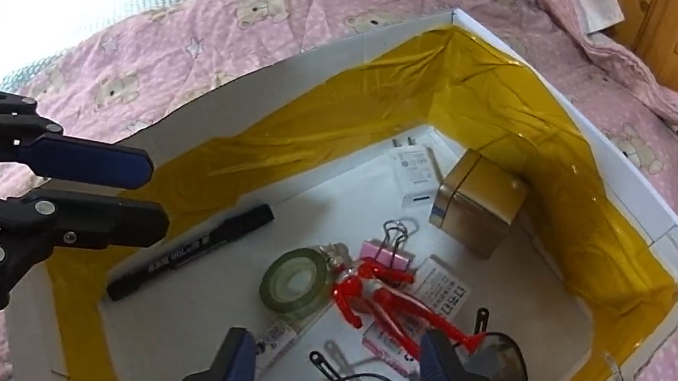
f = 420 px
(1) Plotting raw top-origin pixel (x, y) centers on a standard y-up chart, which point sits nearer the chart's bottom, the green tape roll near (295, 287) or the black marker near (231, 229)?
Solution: The black marker.
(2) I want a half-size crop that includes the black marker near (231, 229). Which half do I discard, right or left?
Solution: Right.
